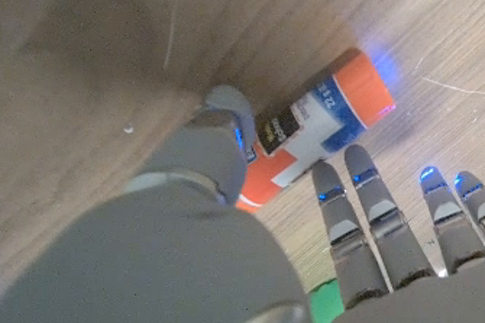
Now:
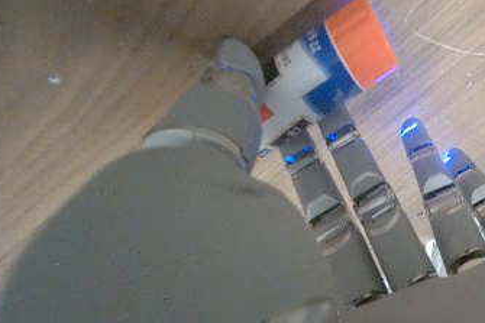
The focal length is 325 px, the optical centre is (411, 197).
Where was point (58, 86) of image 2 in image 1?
[131, 135]
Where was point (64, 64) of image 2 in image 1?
[138, 118]
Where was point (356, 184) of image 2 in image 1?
[372, 210]
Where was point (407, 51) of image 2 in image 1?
[418, 93]
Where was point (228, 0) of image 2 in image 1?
[269, 61]
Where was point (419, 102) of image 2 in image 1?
[428, 137]
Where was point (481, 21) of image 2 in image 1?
[483, 64]
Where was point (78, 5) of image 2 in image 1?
[156, 72]
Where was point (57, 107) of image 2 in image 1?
[127, 153]
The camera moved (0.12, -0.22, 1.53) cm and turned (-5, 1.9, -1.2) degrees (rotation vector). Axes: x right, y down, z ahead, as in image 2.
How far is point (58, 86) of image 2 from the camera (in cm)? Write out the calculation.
Match in image 1: (131, 135)
Lens distortion: small, but non-square pixels can throw off triangulation
Depth ~ 10.4 cm
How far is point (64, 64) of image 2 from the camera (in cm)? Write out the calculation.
Match in image 1: (138, 118)
Lens distortion: small, but non-square pixels can throw off triangulation
Depth ~ 10.0 cm
